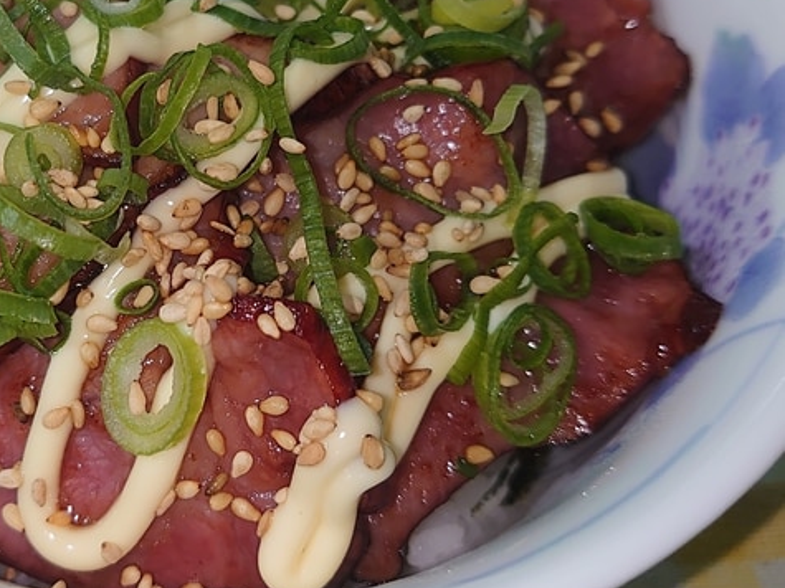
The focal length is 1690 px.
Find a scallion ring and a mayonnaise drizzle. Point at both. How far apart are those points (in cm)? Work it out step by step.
Scallion ring: at (169, 395), depth: about 18.9 cm
Mayonnaise drizzle: at (52, 428), depth: about 19.0 cm
Offset in the image plane: about 1.4 cm
Depth offset = 19.0 - 18.9 = 0.1 cm
Total distance = sqrt(offset in the image plane^2 + depth offset^2) = sqrt(1.4^2 + 0.1^2) = 1.4 cm
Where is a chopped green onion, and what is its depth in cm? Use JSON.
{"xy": [314, 218], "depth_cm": 19.7}
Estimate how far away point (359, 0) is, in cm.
21.4
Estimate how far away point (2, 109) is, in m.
0.200
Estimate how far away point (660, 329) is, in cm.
19.6
